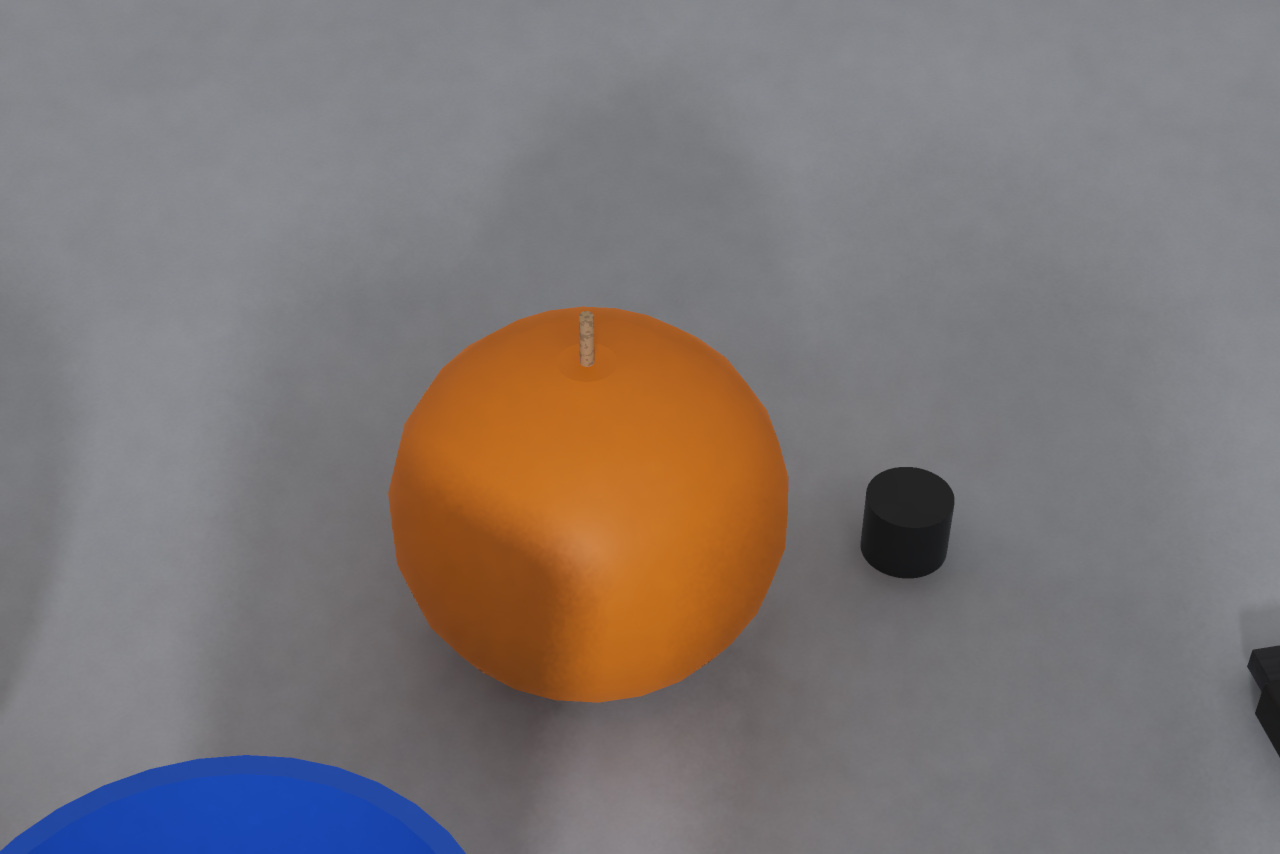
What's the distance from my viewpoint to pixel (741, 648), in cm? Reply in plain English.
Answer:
37.9 centimetres from the camera.
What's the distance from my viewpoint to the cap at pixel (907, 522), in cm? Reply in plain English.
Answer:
38.4 centimetres from the camera.
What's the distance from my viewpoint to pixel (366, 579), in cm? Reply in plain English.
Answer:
39.2 centimetres from the camera.
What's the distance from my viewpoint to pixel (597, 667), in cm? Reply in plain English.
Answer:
33.6 centimetres from the camera.
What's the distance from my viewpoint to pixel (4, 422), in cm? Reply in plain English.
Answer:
42.6 centimetres from the camera.
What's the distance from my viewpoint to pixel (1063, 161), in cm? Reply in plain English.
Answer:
50.3 centimetres from the camera.
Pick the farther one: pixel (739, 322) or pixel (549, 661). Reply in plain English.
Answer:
pixel (739, 322)
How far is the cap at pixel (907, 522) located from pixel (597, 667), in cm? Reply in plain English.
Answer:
About 8.0 centimetres apart.
